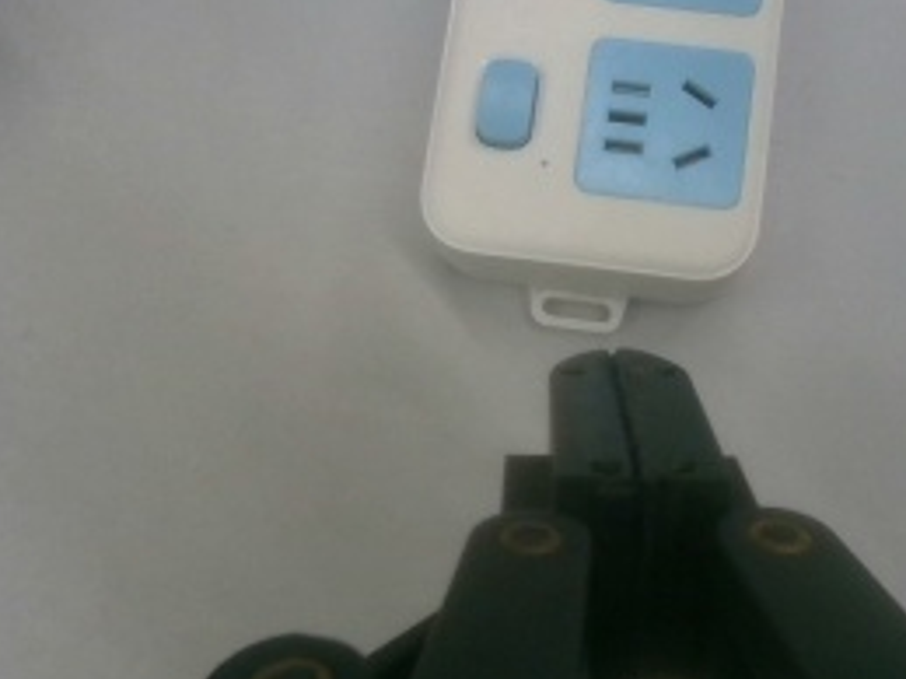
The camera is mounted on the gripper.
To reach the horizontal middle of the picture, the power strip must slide left.
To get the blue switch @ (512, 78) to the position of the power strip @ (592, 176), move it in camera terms 0.7 in right, 0.8 in down and 0.1 in back.
